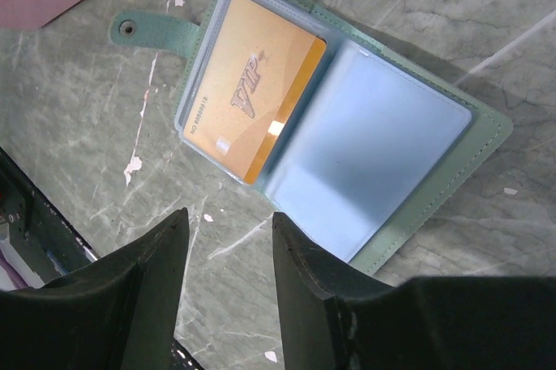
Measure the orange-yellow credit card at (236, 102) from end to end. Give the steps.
Physical size ~ 8.4 cm
Opposite edges: (209, 154), (282, 17)
Size in the image = sqrt((282 - 209)**2 + (154 - 17)**2) = 155 px
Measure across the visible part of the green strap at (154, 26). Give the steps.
Physical size ~ 2.0 cm
Opposite edges: (151, 48), (157, 14)
Size in the image = sqrt((157 - 151)**2 + (48 - 14)**2) = 35 px
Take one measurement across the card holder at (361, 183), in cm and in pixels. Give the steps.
Physical size ~ 9.7 cm
Opposite edges: (241, 181), (347, 23)
Size in the image = sqrt((347 - 241)**2 + (181 - 23)**2) = 190 px
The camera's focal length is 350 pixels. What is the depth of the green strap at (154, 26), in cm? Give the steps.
Depth = focal length * physical size / size in the image = 350 * 2.0 / 35 = 20.0 cm
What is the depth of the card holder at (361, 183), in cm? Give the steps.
Depth = focal length * physical size / size in the image = 350 * 9.7 / 190 = 17.9 cm
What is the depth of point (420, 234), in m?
0.168
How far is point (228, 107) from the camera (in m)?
0.192
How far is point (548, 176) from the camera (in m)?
0.135
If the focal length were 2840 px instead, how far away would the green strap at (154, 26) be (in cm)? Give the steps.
Depth = focal length * physical size / size in the image = 2840 * 2.0 / 35 = 162.3 cm
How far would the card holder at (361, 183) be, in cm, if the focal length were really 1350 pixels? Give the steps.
Depth = focal length * physical size / size in the image = 1350 * 9.7 / 190 = 68.9 cm
